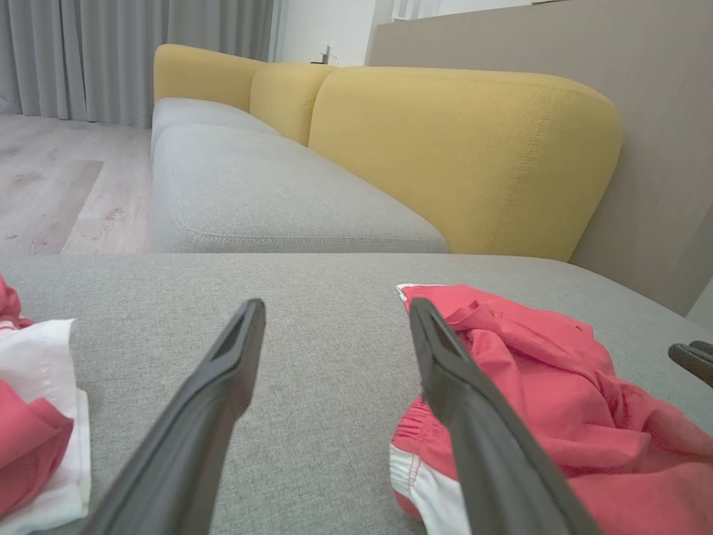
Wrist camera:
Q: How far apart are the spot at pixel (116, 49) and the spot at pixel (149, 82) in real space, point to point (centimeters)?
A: 31.2
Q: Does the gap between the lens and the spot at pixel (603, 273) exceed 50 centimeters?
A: yep
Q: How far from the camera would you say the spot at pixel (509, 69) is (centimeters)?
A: 108.1
